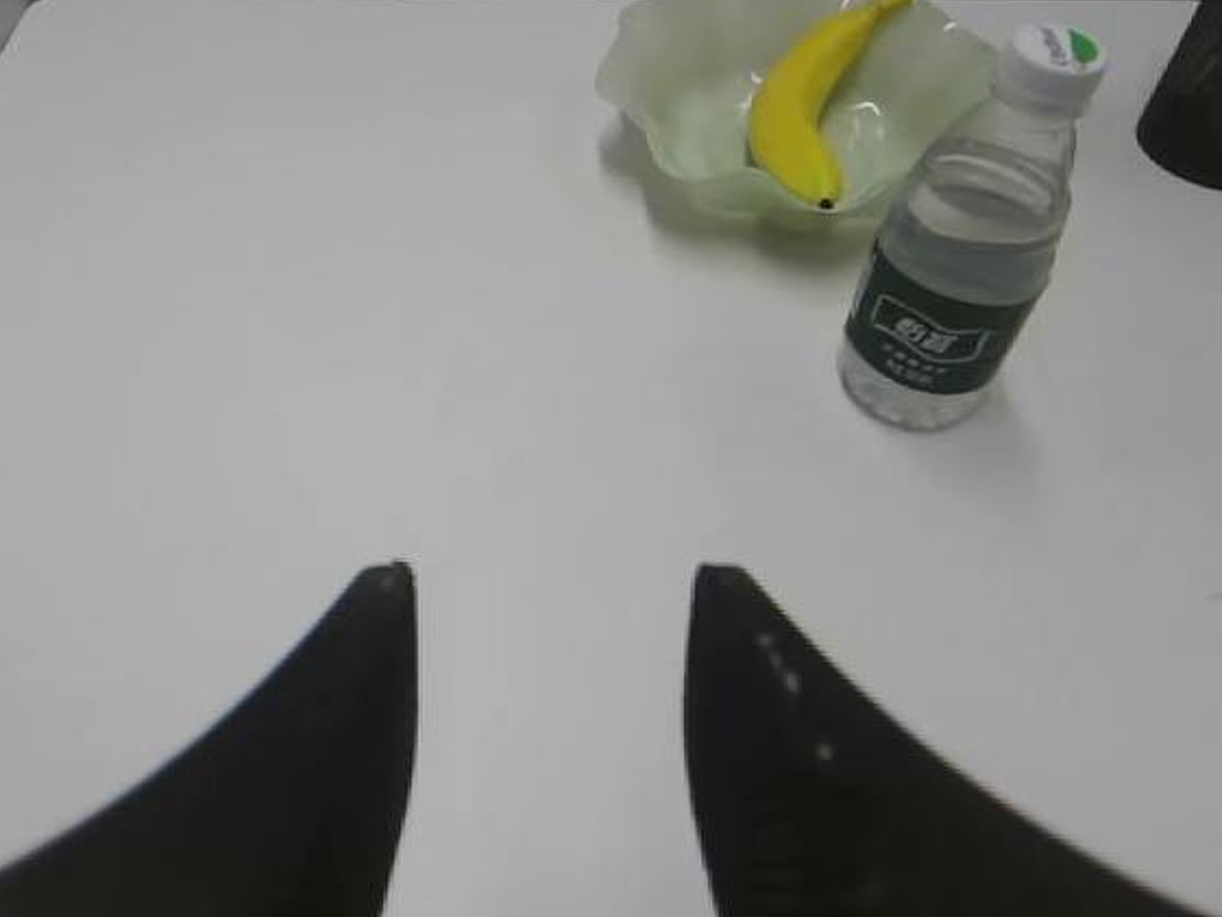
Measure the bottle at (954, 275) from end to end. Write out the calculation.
True size ~ 17.1 cm
Opposite edges: (882, 419), (1076, 32)
Apparent size = sqrt((1076 - 882)**2 + (419 - 32)**2) = 433 px
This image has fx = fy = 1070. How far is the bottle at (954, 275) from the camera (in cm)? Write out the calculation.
Depth = focal length * true size / apparent size = 1070 * 17.1 / 433 = 42.3 cm
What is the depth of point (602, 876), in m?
0.334
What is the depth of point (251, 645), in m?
0.384
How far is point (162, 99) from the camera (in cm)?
61.0
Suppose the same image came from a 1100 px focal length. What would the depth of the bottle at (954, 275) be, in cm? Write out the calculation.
Depth = focal length * true size / apparent size = 1100 * 17.1 / 433 = 43.4 cm
